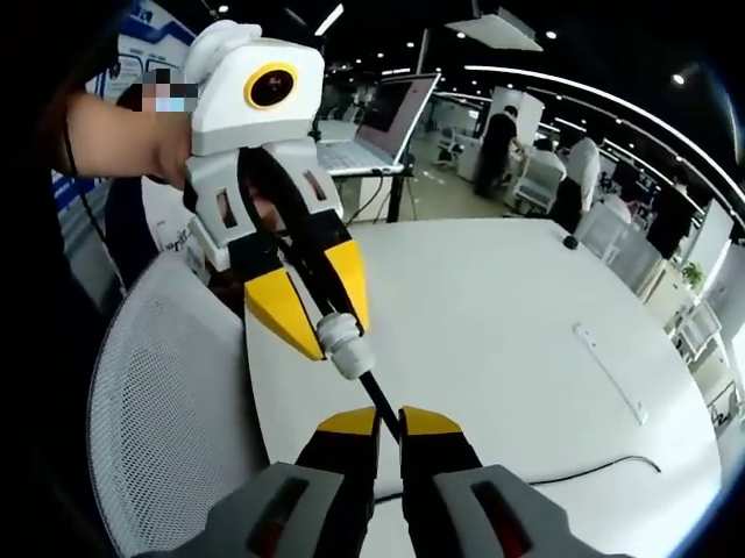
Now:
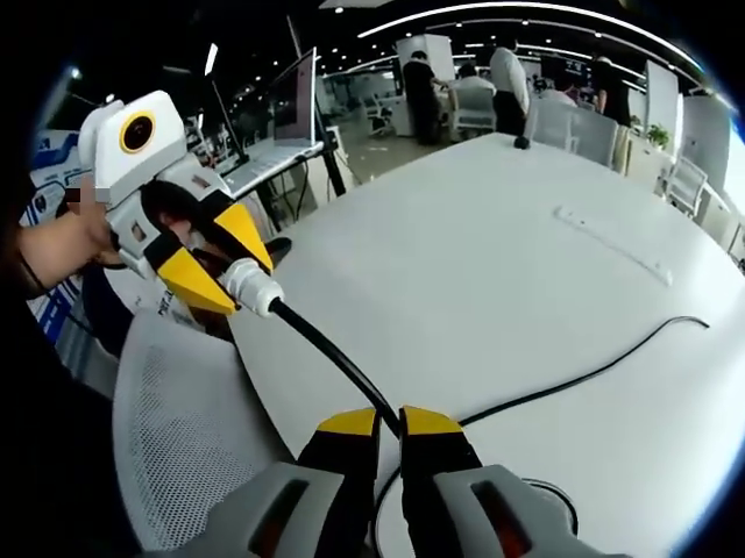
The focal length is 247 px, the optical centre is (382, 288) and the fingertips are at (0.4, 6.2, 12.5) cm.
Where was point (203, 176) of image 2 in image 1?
[318, 178]
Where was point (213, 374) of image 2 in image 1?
[214, 347]
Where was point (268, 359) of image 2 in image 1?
[274, 357]
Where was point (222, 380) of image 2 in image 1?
[220, 356]
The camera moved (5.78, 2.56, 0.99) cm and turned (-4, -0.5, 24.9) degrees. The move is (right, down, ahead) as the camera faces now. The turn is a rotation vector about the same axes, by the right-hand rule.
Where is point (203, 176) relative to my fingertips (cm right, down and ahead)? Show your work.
Same point in image 1: (318, 178)
Lens distortion: too large to triangulate
Depth ≈ 13.3 cm
Right of the camera ≈ -13.3 cm
Down from the camera ≈ -8.4 cm
Offset = (right, down, depth) − fingertips = (-13.3, -8.4, 13.3) − (0.4, 6.2, 12.5) = (-13.7, -14.6, 0.8) cm
Between the fingers? no
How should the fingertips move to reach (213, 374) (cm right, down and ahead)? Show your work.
Same point in image 1: (214, 347)
Lens distortion: too large to triangulate
Depth ≈ 25.5 cm
Right of the camera ≈ -22.2 cm
Down from the camera ≈ 11.4 cm
Offset = (right, down, depth) − fingertips = (-22.2, 11.4, 25.5) − (0.4, 6.2, 12.5) = (-22.6, 5.2, 13.0) cm
Between the fingers? no
